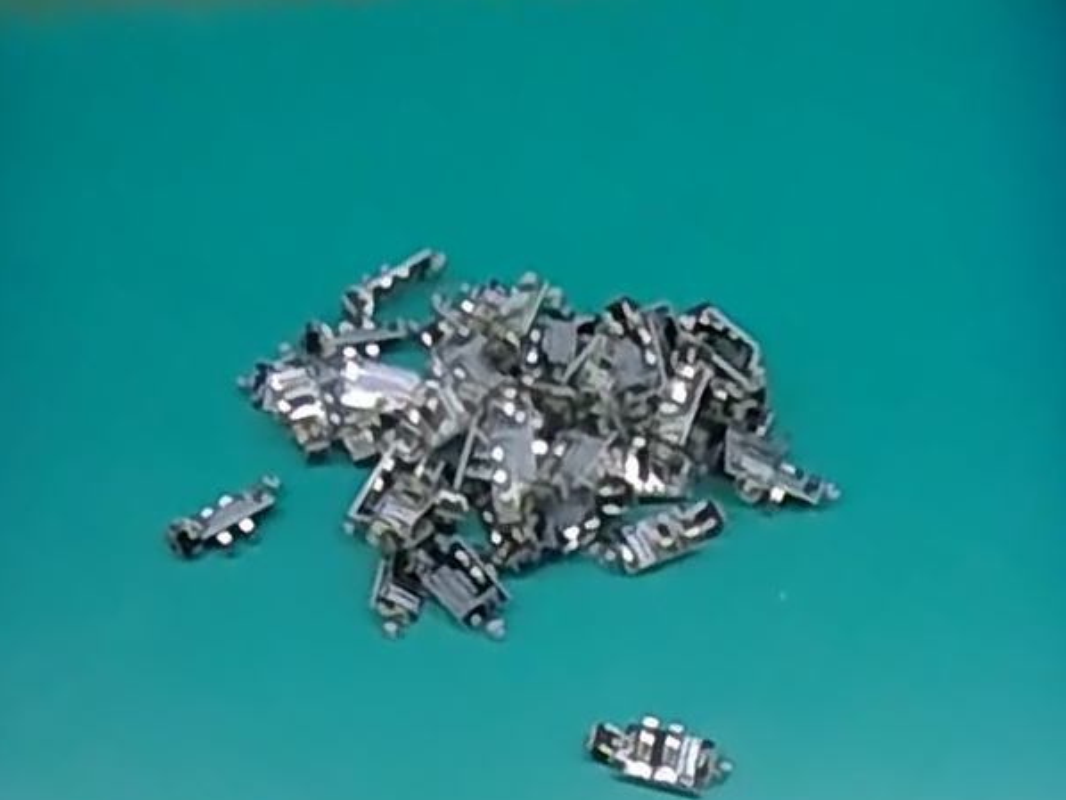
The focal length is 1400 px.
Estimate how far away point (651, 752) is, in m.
0.273
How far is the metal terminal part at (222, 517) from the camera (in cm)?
30.4
